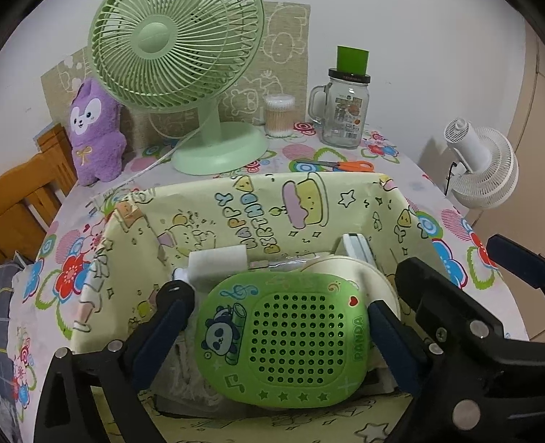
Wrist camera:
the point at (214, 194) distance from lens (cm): 14
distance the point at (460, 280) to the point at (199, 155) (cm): 40
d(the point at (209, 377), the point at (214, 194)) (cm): 11
